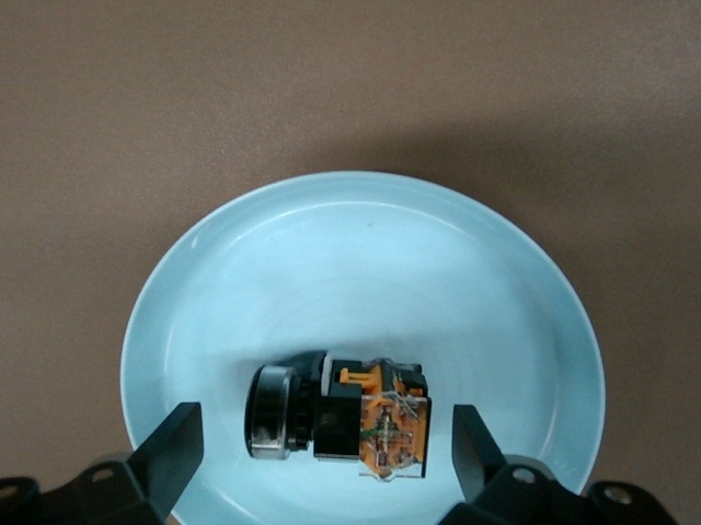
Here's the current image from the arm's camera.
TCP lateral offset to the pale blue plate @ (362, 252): Right: 1.3 cm
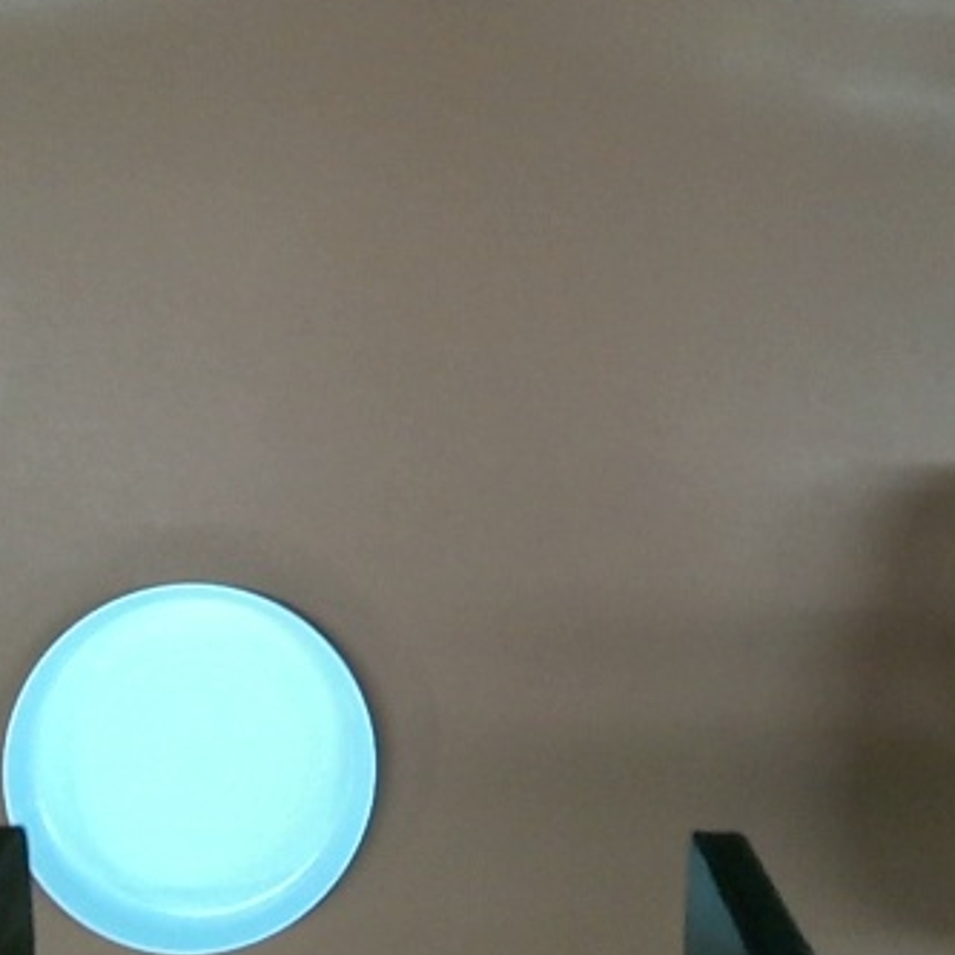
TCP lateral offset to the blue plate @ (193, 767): Left: 11.1 cm
